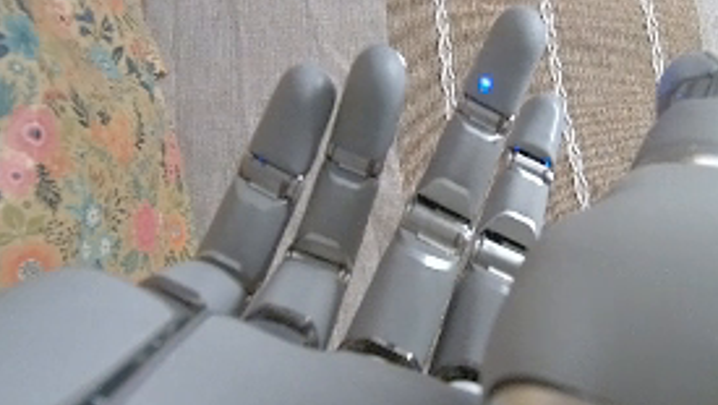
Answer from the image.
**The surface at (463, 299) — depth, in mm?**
126

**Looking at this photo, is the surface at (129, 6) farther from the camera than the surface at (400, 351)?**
yes

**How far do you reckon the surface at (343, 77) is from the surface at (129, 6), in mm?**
243

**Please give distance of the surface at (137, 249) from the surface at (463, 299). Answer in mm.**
201

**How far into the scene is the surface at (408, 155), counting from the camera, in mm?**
532

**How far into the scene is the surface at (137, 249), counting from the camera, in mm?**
286

